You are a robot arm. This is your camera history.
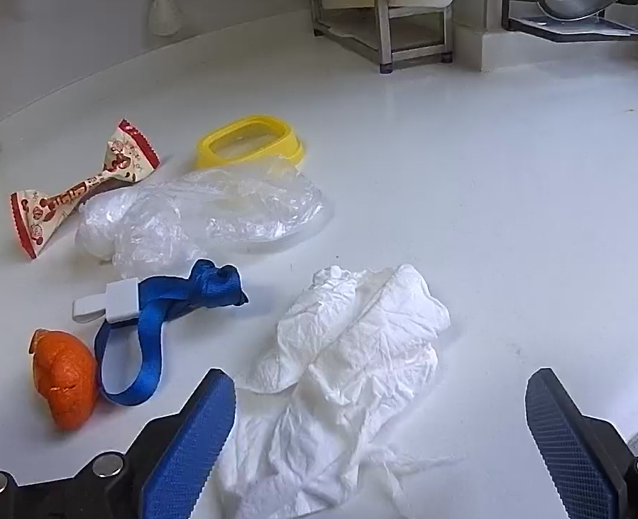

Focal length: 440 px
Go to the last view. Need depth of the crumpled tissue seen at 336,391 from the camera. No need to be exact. I'd say 14cm.
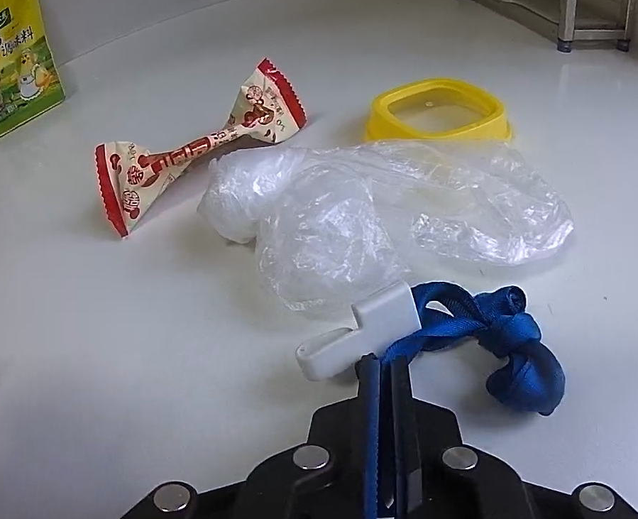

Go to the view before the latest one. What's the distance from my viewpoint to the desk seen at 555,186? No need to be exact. It's 23cm away.
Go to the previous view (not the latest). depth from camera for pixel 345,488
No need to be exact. 13cm or so.
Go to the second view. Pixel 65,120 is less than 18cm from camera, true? no
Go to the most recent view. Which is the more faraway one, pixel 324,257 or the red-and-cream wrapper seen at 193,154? Looks like the red-and-cream wrapper seen at 193,154.
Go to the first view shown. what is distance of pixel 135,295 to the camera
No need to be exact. Its depth is about 19cm.
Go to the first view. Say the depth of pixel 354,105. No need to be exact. The camera is 34cm from pixel 354,105.
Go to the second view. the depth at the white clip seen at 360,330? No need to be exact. It's roughly 12cm from the lens.
